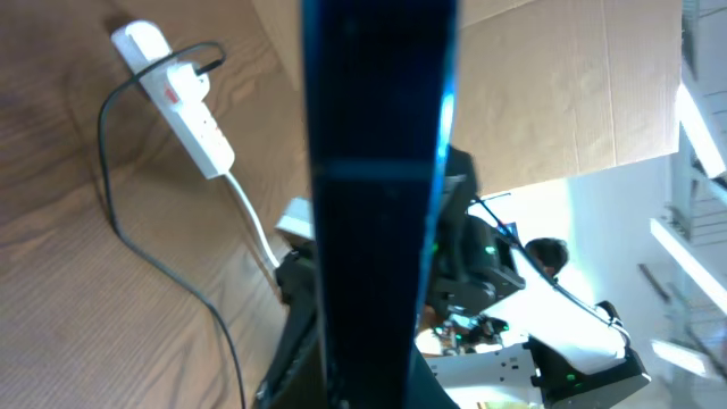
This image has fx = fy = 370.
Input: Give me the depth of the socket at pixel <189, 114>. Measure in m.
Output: 0.485 meters
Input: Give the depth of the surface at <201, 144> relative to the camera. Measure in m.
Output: 0.493 meters
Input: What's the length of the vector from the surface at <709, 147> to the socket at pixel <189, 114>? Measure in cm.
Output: 378.5 centimeters
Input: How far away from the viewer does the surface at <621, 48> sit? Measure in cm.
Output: 69.6 centimeters
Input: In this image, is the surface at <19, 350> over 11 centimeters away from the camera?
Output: yes
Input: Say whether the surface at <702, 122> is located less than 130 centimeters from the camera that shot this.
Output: no
